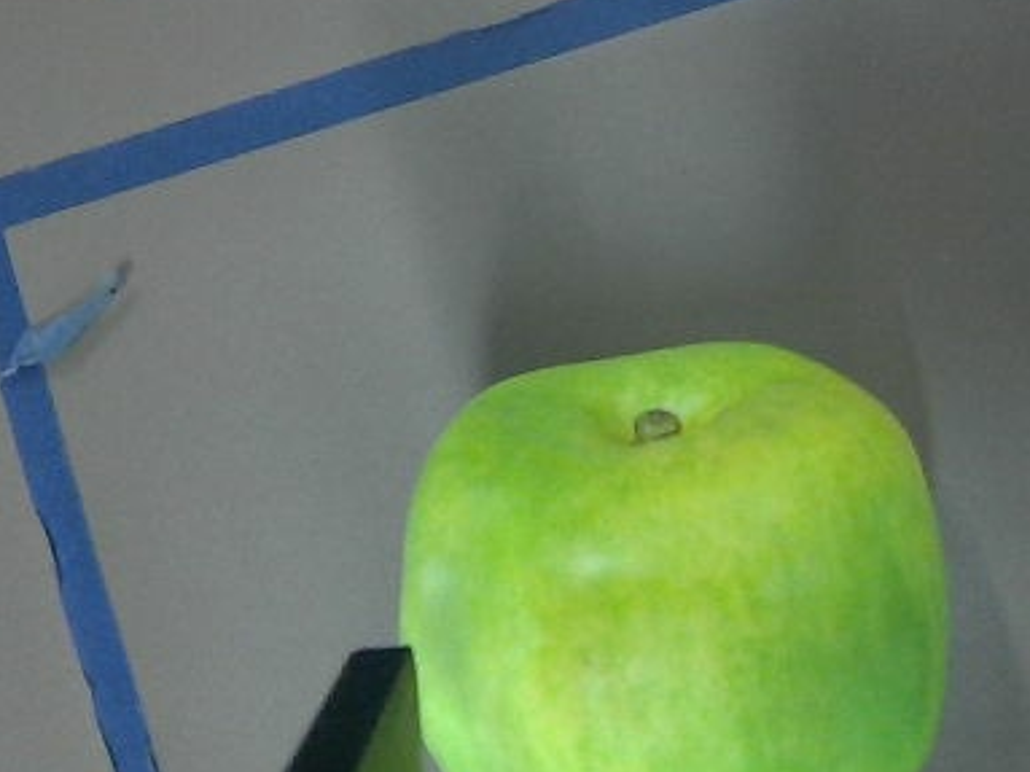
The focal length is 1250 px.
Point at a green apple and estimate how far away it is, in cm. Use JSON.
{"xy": [676, 593], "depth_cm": 16.3}
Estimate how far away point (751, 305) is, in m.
0.226
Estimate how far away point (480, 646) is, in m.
0.169
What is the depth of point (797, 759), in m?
0.161
